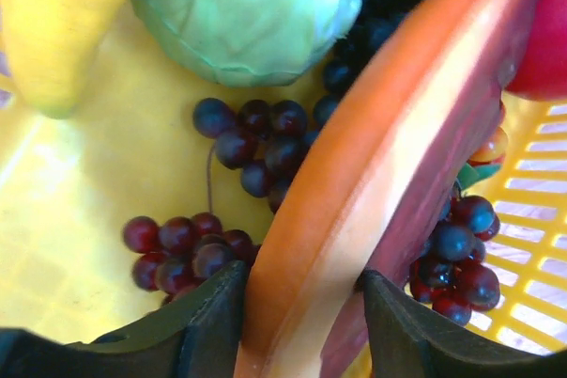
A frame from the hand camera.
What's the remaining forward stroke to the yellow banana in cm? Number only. 3.9
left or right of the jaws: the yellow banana left
